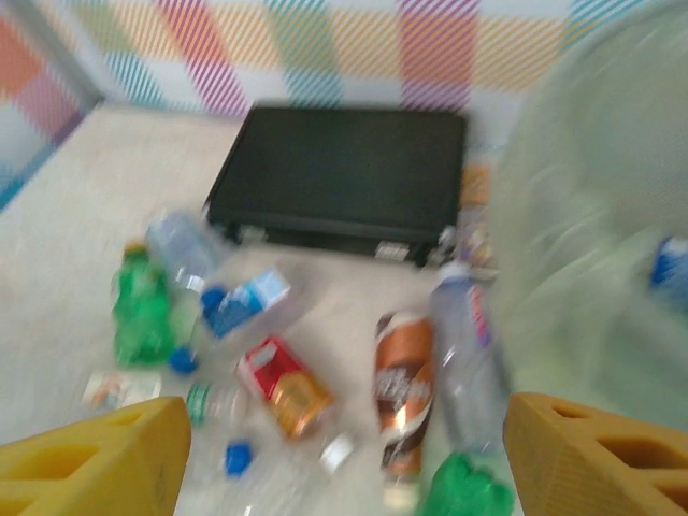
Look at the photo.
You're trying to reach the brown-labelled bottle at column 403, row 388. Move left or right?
The brown-labelled bottle at column 403, row 388? right.

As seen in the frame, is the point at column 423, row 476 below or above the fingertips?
The point at column 423, row 476 appears below the fingertips in the frame.

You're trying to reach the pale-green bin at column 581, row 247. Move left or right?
The pale-green bin at column 581, row 247? right.

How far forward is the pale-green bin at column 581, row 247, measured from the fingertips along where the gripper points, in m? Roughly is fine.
The pale-green bin at column 581, row 247 is 0.07 metres ahead.

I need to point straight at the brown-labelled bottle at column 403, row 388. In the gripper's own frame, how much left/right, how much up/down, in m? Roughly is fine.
Go 0.05 metres right and 0.19 metres down.

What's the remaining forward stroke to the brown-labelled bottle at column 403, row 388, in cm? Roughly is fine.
I'd say 21 centimetres.

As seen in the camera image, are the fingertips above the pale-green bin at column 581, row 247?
No.

